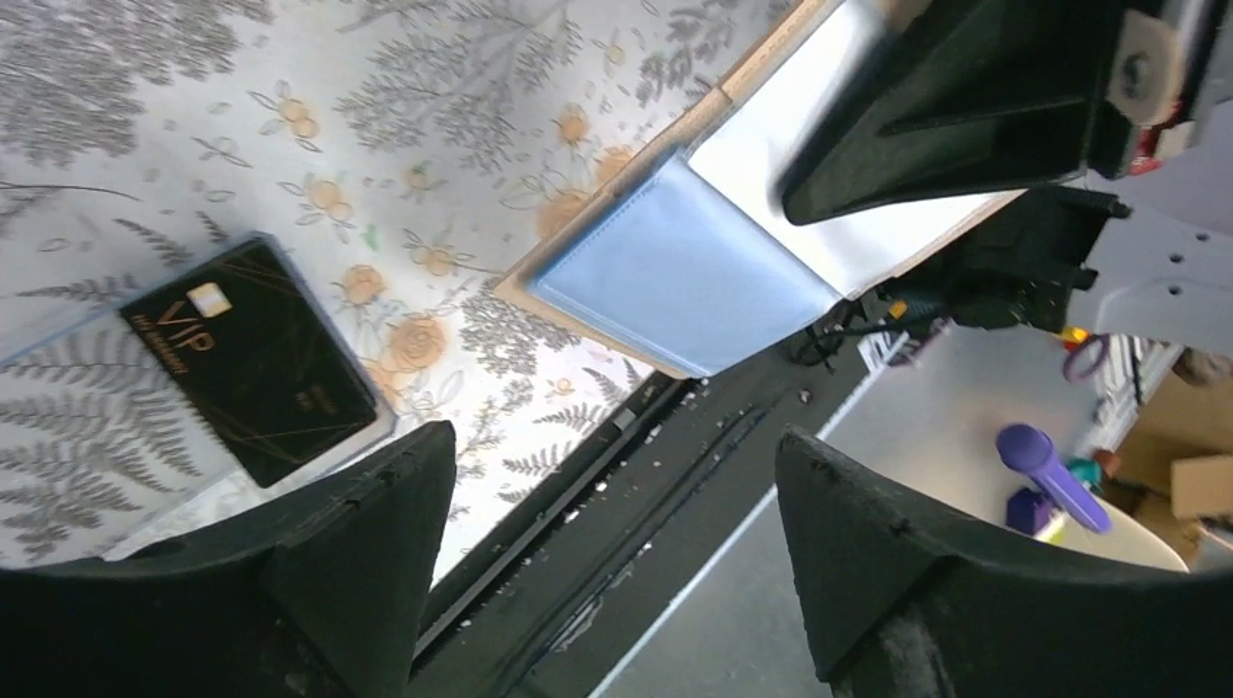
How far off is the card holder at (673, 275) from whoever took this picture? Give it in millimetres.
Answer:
206 millimetres
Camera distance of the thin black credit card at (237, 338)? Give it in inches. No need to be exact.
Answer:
9 inches
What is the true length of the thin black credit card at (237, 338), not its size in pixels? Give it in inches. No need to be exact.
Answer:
3 inches
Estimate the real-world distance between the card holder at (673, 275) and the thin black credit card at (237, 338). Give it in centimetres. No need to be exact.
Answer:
17 centimetres
